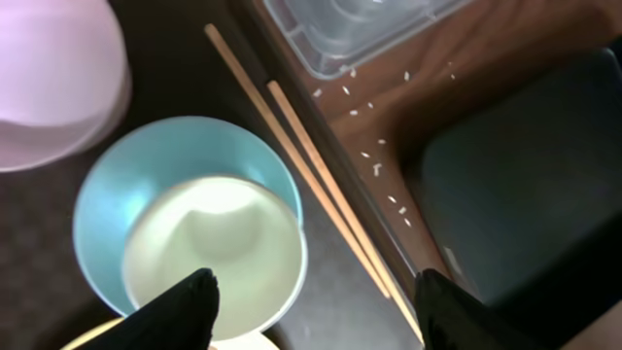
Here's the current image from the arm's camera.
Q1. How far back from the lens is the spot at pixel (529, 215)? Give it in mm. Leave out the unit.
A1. 266

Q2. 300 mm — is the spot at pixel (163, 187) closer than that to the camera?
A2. yes

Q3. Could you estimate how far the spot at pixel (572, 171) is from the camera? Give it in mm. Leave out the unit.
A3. 275

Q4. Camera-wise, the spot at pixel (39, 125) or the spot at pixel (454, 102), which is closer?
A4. spot at pixel (39, 125)

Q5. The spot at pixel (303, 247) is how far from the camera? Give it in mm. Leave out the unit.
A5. 145

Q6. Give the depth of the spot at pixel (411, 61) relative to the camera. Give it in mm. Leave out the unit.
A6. 258

